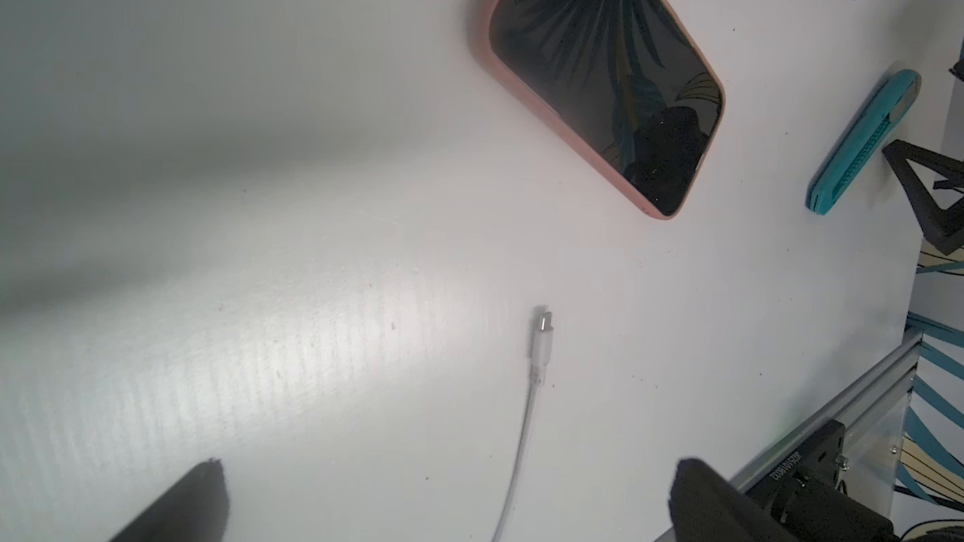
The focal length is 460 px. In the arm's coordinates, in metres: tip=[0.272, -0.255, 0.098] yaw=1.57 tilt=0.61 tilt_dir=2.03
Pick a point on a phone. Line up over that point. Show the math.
Phone: pixel (582, 40)
Spot straight below the gripper: (325, 327)
Error right in the image ~ 0.106 m
Error up in the image ~ 0.094 m
Image right, in the arm's axes = (cos(yaw), sin(yaw)) = (cos(1.57), sin(1.57)) = (0.001, 1.000)
Image up, in the arm's axes = (-sin(yaw), cos(yaw)) = (-1.000, 0.001)
Move = error right * image right + error up * image up = 0.106 * (0.001, 1.000) + 0.094 * (-1.000, 0.001) = (-0.094, 0.106) m
Target = tip + move = (0.272, -0.255) + (-0.094, 0.106) = (0.178, -0.149) m
Distance to move = sqrt((-0.094)**2 + 0.106**2) = 0.142 m
Lined up to begin with (within 0.02 m)? 0.142 >= 0.02, so no
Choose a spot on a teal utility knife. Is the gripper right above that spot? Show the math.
Teal utility knife: pixel (898, 92)
Spot straight below the gripper: (325, 327)
Error right in the image ~ 0.427 m
Error up in the image ~ 0.079 m
Image right, in the arm's axes = (cos(yaw), sin(yaw)) = (cos(1.57), sin(1.57)) = (0.001, 1.000)
Image up, in the arm's axes = (-sin(yaw), cos(yaw)) = (-1.000, 0.001)
Move = error right * image right + error up * image up = 0.427 * (0.001, 1.000) + 0.079 * (-1.000, 0.001) = (-0.079, 0.427) m
Target = tip + move = (0.272, -0.255) + (-0.079, 0.427) = (0.193, 0.172) m
Distance to move = sqrt((-0.079)**2 + 0.427**2) = 0.434 m
Lined up (within 0.02 m)? 0.434 >= 0.02, so no
